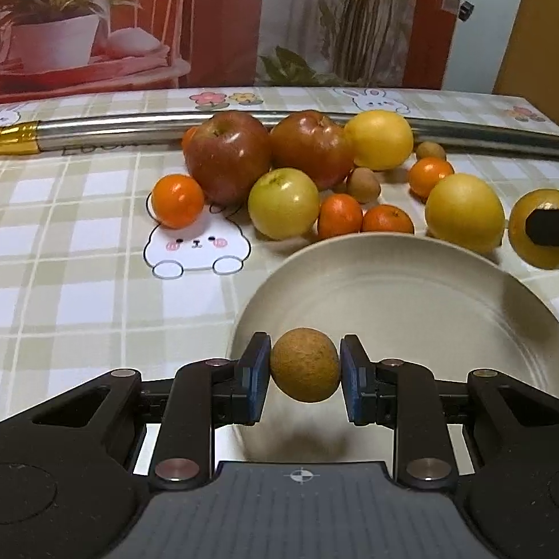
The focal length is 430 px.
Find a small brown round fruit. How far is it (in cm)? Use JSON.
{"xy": [304, 364], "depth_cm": 13.6}
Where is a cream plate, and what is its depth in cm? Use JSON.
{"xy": [454, 307], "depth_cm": 25.2}
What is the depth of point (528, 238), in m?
0.22
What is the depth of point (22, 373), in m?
0.18
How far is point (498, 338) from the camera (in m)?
0.24
